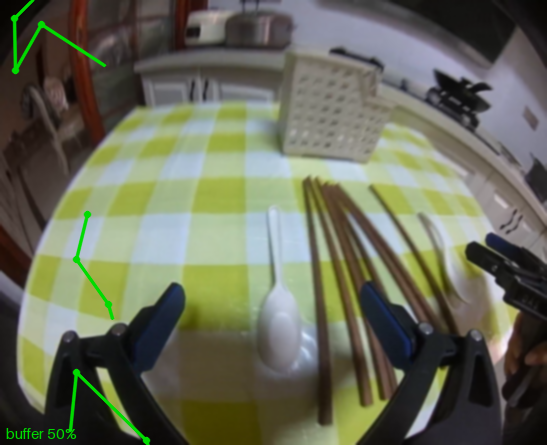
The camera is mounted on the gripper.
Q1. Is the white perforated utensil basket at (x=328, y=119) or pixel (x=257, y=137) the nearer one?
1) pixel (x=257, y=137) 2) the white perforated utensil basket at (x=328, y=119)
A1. 2

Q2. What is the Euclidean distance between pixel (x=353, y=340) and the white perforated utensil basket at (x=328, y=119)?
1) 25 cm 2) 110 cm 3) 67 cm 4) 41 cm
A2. 1

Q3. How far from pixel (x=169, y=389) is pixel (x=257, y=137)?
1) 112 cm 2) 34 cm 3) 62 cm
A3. 2

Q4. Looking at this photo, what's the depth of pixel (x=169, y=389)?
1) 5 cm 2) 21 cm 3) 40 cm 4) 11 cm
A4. 4

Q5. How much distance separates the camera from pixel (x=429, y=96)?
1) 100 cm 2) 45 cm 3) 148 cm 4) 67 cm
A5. 2

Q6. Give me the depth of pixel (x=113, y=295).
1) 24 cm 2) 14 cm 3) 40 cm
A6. 2

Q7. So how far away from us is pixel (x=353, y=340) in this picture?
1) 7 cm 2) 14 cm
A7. 2

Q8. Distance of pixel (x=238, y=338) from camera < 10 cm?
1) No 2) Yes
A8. 1

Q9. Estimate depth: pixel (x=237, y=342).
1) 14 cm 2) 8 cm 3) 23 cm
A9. 1

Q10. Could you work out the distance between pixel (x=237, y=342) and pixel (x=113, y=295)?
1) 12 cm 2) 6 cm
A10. 1

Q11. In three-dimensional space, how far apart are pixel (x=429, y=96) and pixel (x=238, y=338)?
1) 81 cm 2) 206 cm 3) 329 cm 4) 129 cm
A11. 1

